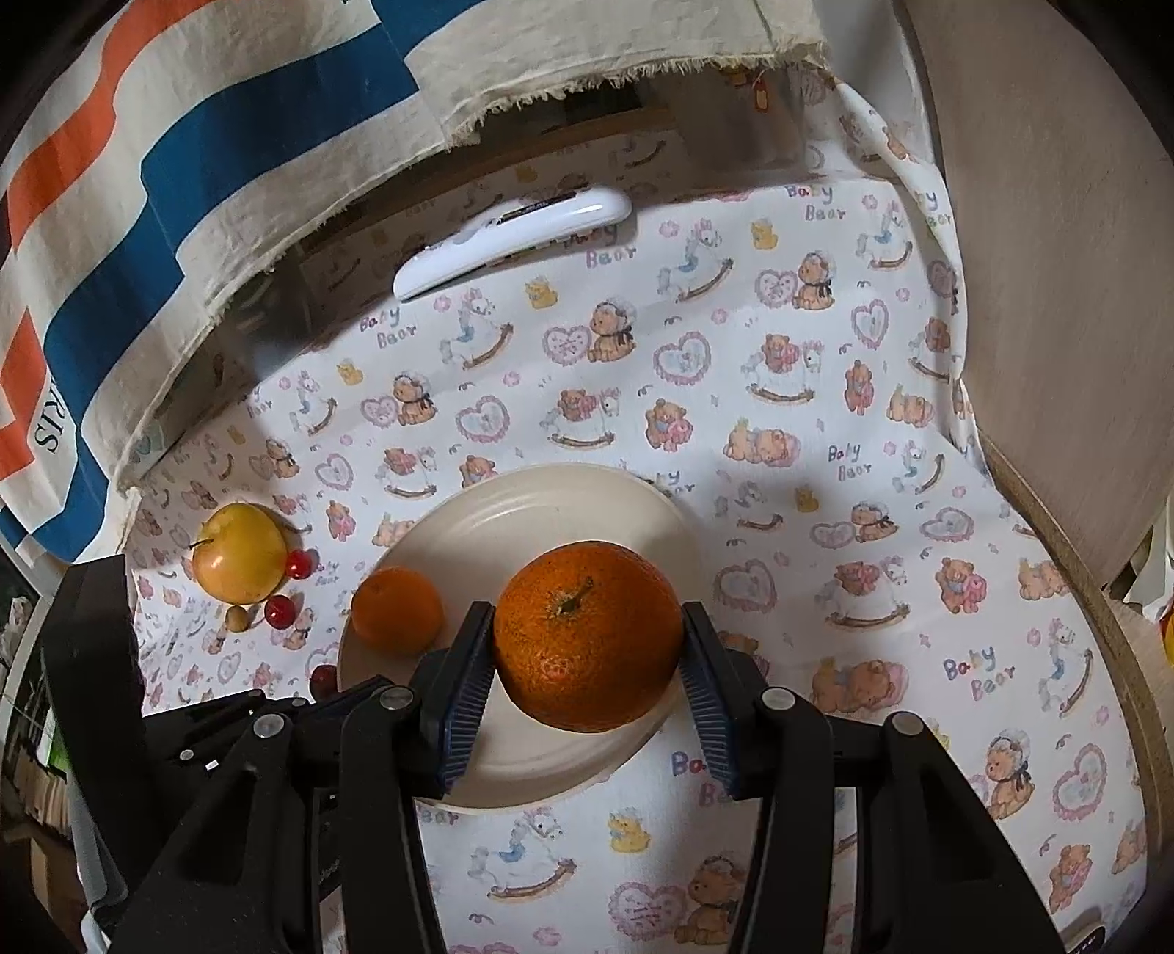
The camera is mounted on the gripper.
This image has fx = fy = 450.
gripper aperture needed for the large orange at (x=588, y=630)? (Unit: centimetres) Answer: That'd be about 4.5 centimetres.
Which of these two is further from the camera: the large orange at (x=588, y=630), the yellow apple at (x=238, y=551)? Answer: The yellow apple sits farther back.
